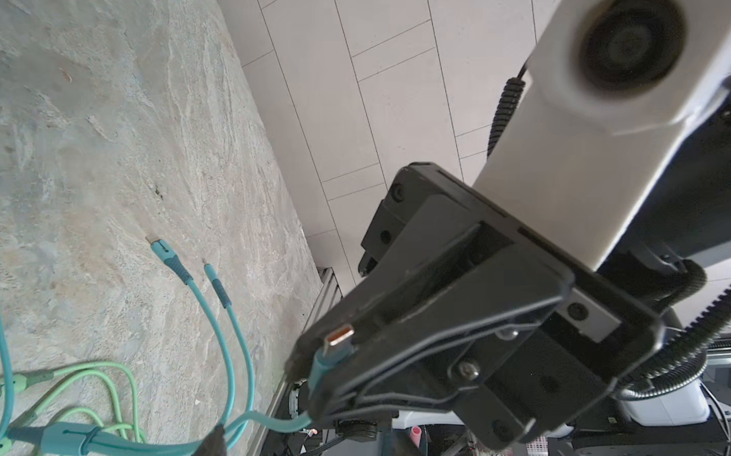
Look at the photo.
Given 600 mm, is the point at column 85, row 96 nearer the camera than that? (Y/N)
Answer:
Y
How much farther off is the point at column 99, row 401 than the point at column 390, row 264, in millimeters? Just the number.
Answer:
107
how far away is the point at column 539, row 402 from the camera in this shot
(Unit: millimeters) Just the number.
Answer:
138
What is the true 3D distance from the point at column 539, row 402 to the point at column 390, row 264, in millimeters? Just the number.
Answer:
80
